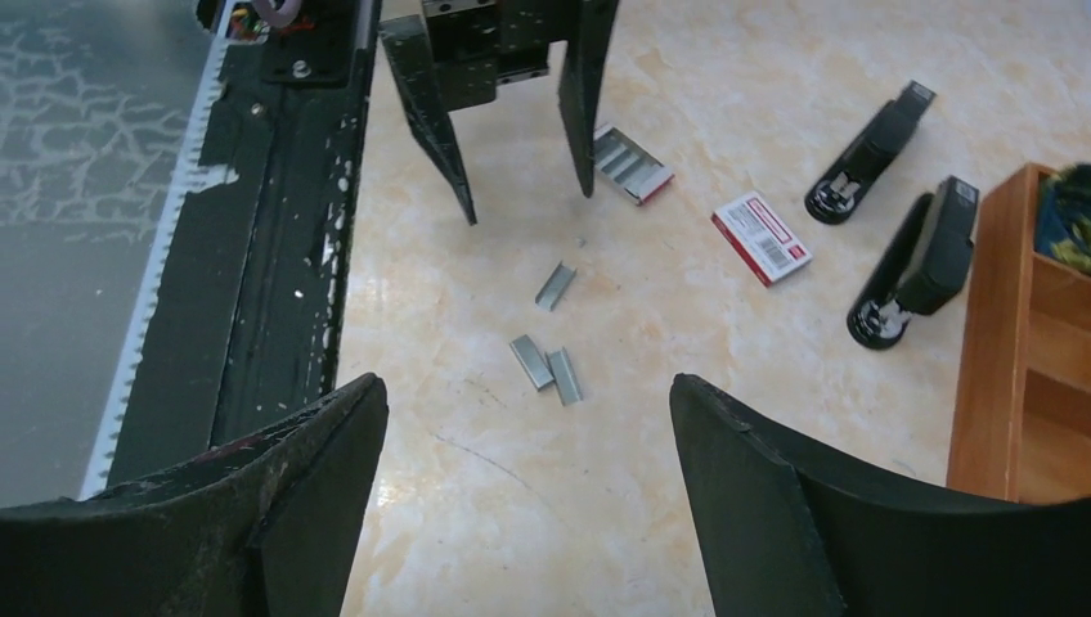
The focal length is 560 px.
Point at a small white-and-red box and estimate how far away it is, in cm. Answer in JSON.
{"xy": [771, 250], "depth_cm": 39.9}
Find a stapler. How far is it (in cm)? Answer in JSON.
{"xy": [921, 270], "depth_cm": 33.3}
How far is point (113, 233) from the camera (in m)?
0.38
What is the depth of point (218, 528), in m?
0.07
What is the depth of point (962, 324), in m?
0.40
